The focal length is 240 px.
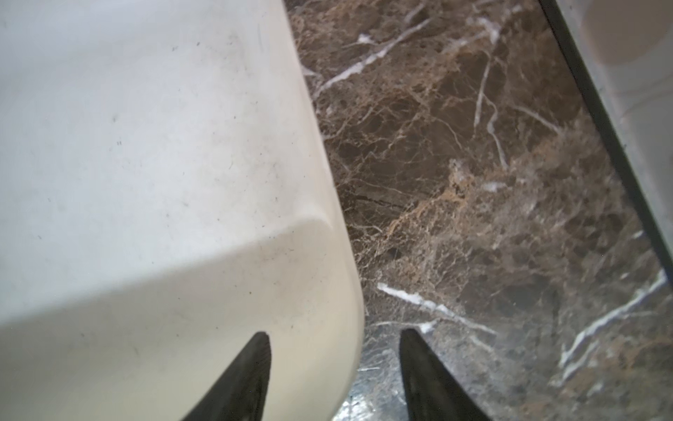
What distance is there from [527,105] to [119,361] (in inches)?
12.57

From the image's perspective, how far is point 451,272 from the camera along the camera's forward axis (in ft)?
0.522

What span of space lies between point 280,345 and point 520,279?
0.167 metres

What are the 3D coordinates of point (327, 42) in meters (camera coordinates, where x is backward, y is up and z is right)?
(-0.163, 0.108, -0.006)

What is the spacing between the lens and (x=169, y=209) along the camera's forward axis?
158 mm

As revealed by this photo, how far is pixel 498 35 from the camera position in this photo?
0.533 feet

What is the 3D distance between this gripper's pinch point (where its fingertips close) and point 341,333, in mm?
70

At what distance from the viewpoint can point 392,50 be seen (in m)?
0.163

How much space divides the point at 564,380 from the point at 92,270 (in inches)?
12.73

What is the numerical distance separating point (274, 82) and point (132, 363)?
20.1cm

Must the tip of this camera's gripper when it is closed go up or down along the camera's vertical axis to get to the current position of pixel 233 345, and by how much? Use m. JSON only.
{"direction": "down", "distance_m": 0.036}

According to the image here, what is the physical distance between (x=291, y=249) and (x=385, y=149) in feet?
0.295

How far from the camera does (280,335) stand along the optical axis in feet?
0.520

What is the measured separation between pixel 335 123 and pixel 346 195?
0.047 metres

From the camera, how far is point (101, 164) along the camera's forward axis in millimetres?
159

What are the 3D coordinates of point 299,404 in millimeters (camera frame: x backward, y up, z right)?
(-157, -123, -25)

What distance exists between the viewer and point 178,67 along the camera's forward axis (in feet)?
0.527

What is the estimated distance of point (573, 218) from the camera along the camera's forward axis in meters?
0.159

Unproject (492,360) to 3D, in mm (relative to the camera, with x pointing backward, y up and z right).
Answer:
(-158, -95, 104)

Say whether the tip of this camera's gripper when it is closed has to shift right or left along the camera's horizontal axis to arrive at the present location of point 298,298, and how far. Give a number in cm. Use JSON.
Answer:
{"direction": "left", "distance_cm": 2.5}

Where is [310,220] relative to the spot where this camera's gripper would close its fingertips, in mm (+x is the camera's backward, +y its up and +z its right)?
(-66, 42, -17)

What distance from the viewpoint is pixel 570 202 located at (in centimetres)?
16.0
